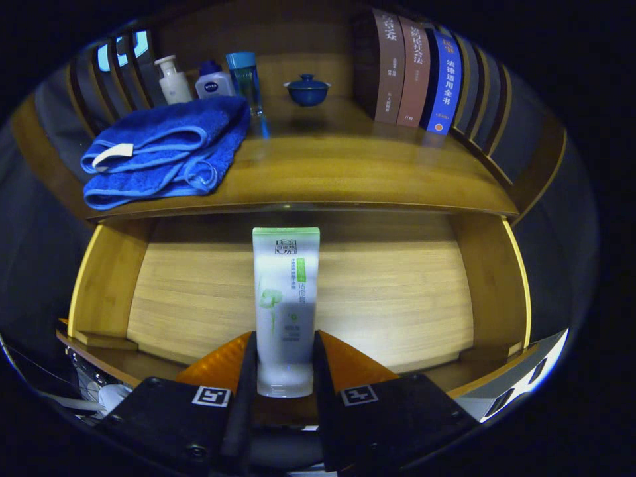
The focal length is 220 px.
Along the optical axis, the blue lidded cup at x=307, y=90 lies beyond the folded blue towel at x=163, y=156 by eleven centimetres.
Along the optical axis, the countertop at x=334, y=171 lies beyond point x=252, y=343 by eight centimetres.
Along the optical axis, point x=209, y=272 lies beyond point x=320, y=203 by eight centimetres.
Along the optical axis, the wooden drawer at x=109, y=278 lies beyond the white-and-green tube at x=285, y=299 by six centimetres.
Relative to the camera, point x=305, y=114 sits at a depth of twenty-eight centimetres.
Point x=375, y=283 is at a depth of twenty-six centimetres.
